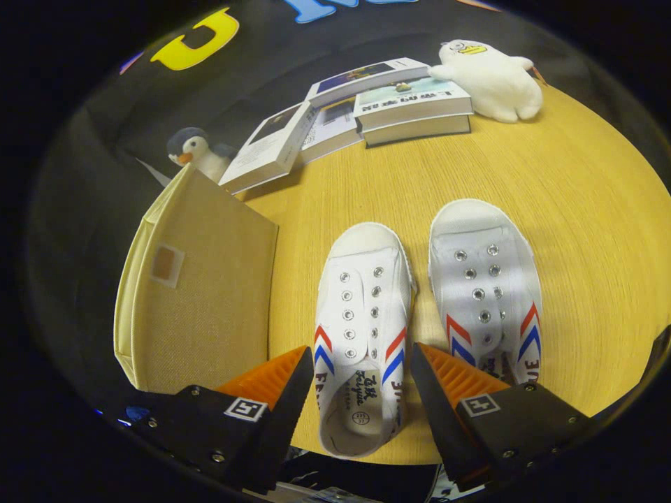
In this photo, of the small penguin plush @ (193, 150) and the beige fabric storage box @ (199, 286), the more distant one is the small penguin plush.
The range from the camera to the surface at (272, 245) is 13.0 in.
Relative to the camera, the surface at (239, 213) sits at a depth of 10.8 in.
